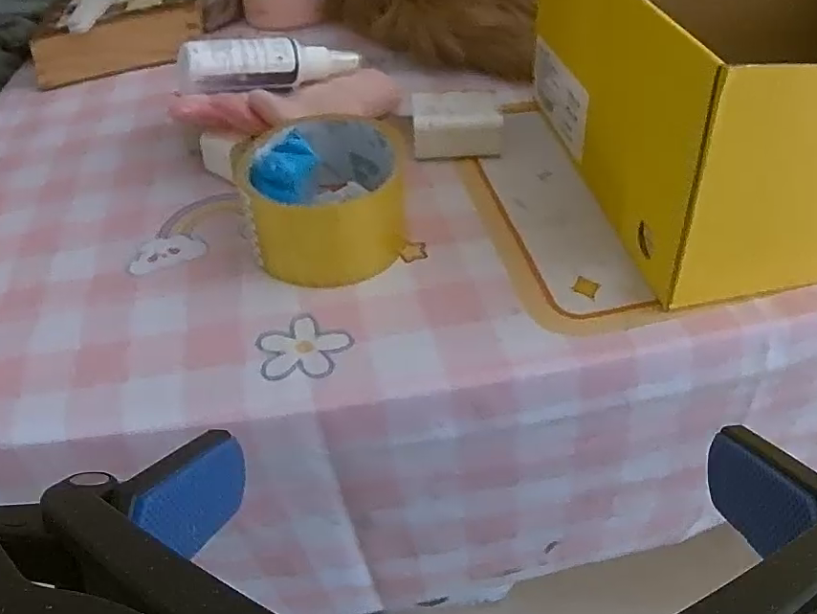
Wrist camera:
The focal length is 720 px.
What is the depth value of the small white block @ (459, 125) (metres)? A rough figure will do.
0.40 m.
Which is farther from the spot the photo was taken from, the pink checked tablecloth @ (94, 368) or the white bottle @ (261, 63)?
The white bottle.
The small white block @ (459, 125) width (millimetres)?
52 mm.
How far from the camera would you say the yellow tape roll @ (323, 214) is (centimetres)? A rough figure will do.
30 cm.
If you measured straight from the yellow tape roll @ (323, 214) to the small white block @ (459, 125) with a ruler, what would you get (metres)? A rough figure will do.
0.13 m.
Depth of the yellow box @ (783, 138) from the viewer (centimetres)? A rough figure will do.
27 cm.
